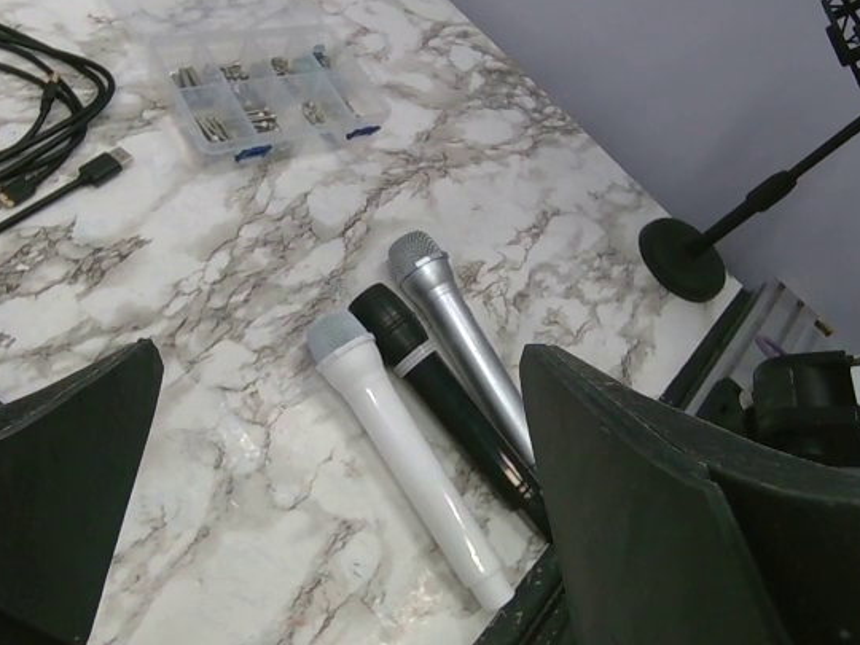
The black microphone lies ahead of the gripper tips, along the gripper axis, by seven inches.
Relative to the end effector, the black microphone falls on the right.
